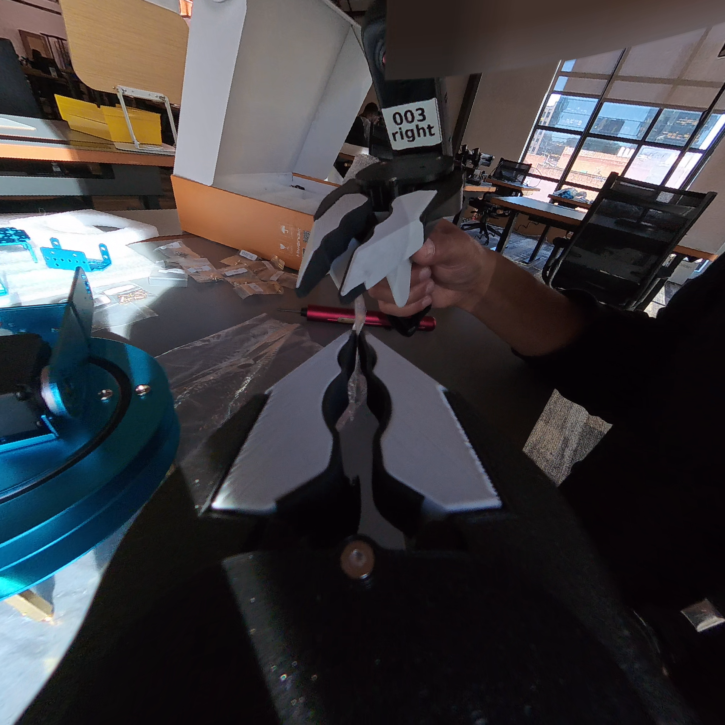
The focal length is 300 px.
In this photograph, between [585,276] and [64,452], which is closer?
[64,452]

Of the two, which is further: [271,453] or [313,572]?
[271,453]

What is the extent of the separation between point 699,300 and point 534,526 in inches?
12.68

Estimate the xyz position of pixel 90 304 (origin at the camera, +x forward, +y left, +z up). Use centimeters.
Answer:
(18.5, 16.6, 3.6)

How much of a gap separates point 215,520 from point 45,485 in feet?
0.31

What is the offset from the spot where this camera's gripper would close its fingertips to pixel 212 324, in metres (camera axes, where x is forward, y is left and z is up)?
(0.174, 0.162, 0.026)

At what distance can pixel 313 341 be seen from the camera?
33.3 cm

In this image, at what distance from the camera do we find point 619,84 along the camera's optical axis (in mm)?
4289

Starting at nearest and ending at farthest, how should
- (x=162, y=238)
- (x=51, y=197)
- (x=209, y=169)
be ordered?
(x=209, y=169) < (x=162, y=238) < (x=51, y=197)

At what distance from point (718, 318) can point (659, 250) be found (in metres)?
1.98

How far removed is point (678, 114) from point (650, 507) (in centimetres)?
648.4

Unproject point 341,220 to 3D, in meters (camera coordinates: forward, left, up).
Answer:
(0.186, 0.013, 0.087)

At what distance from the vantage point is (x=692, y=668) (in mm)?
157

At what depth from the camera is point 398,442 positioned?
0.257ft

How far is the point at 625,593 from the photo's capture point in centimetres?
19.1

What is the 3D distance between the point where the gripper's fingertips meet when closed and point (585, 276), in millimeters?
2251

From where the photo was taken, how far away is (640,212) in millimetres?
1569

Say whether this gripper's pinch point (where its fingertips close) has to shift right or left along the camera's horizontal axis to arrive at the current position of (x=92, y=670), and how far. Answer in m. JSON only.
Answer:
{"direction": "left", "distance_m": 0.038}

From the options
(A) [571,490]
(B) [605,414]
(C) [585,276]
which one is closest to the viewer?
(A) [571,490]

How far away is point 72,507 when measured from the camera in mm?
107

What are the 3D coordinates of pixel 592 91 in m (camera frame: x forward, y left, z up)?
(4.488, -3.390, 4.003)

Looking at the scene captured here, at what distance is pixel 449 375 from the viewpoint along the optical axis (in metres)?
0.33

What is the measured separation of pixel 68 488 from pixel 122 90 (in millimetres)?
1396

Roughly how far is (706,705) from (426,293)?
27.7 cm

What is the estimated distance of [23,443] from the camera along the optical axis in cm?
11.3

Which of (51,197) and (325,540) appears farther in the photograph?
(51,197)

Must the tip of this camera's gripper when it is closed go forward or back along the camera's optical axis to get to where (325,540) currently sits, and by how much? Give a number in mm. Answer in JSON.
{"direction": "forward", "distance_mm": 24}
